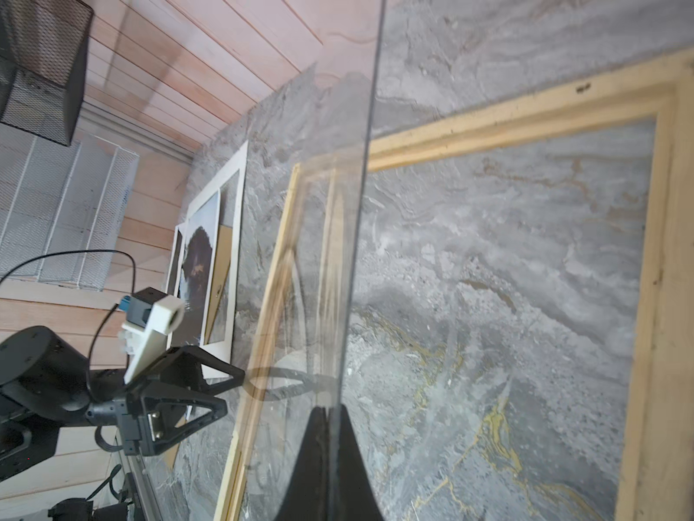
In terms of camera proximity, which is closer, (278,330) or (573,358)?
(573,358)

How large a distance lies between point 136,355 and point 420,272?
29.7cm

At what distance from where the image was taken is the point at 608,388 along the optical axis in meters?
0.157

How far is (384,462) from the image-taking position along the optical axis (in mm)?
227

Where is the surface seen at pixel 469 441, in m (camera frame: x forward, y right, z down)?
(0.192, 0.077, 0.107)

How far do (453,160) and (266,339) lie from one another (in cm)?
27.5

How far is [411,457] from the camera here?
214 mm

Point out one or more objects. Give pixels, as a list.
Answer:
- clear pane [318, 270]

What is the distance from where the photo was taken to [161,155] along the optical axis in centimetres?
80.5

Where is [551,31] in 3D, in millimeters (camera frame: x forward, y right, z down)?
(210, 141, -149)

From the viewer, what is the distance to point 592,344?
0.538ft

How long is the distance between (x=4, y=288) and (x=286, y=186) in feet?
2.433

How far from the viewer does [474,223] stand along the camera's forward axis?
0.717 feet

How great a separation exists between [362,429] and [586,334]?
0.556 feet

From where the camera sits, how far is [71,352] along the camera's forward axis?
282 millimetres

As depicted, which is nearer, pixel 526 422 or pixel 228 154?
pixel 526 422

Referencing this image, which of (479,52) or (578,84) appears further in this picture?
(479,52)

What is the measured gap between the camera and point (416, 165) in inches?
10.38
